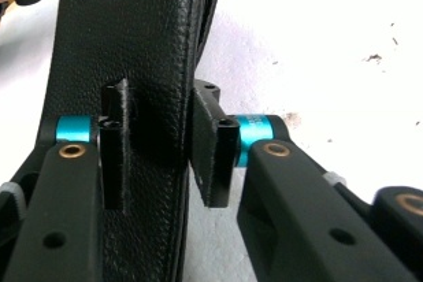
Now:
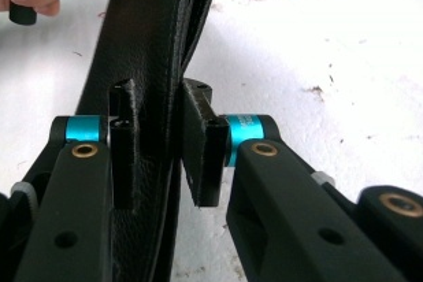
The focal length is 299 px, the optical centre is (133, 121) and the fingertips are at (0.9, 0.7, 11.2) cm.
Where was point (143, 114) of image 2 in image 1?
[134, 114]
